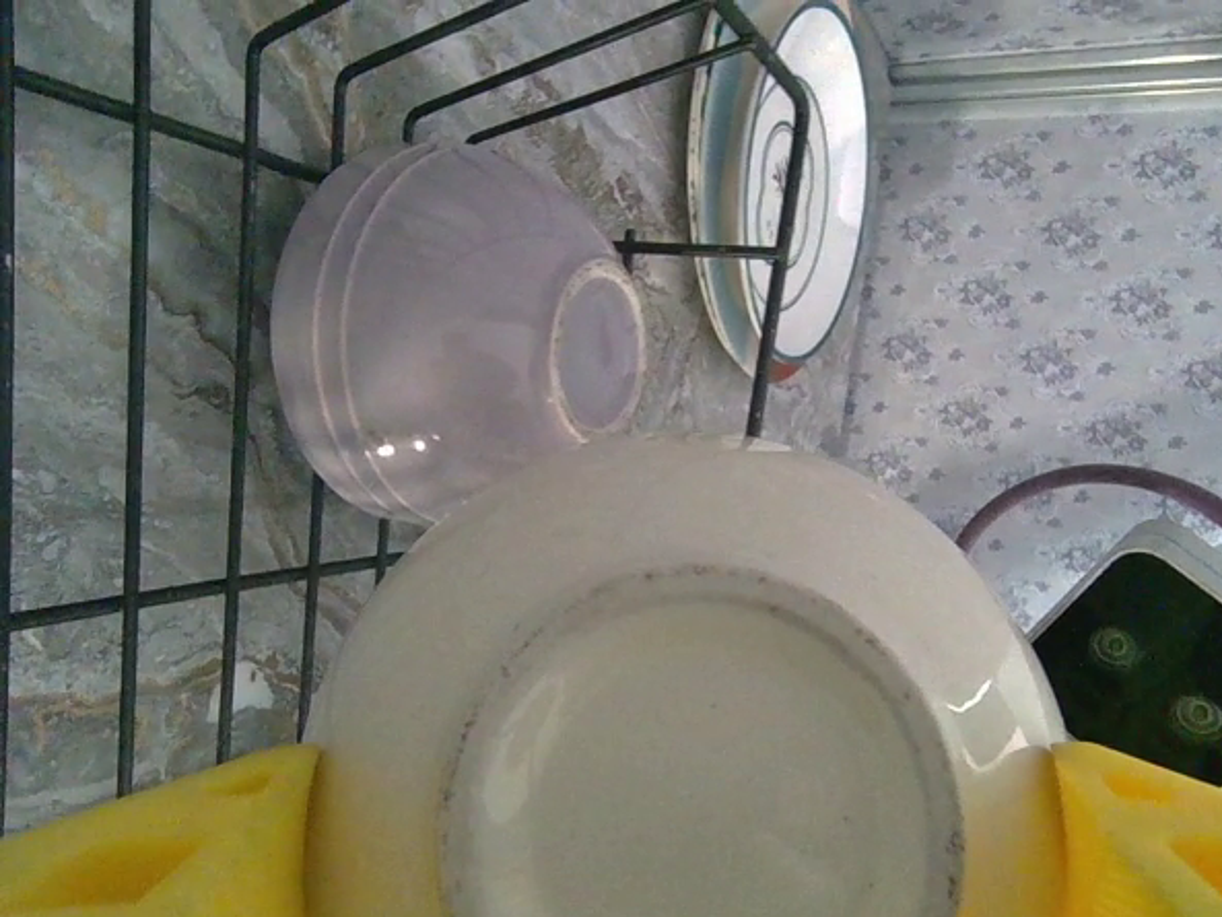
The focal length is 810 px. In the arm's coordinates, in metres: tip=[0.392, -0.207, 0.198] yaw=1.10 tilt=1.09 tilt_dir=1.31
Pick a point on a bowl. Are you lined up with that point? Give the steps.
Bowl: pixel (662, 726)
Spot straight below the gripper: (680, 800)
Gap right in the image ~ -0.012 m
Gap up in the image ~ 0.017 m
Image right, in the arm's axes = (cos(yaw), sin(yaw)) = (cos(1.10), sin(1.10)) = (0.454, 0.891)
Image up, in the arm's axes = (-sin(yaw), cos(yaw)) = (-0.891, 0.454)
Move = gap right * image right + gap up * image up = -0.012 * (0.454, 0.891) + 0.017 * (-0.891, 0.454) = (-0.021, -0.003) m
Target = tip + move = (0.392, -0.207) + (-0.021, -0.003) = (0.371, -0.210) m
Distance to move = sqrt((-0.021)**2 + (-0.003)**2) = 0.021 m
Lined up (within 0.02 m)? 0.021 >= 0.02, so no
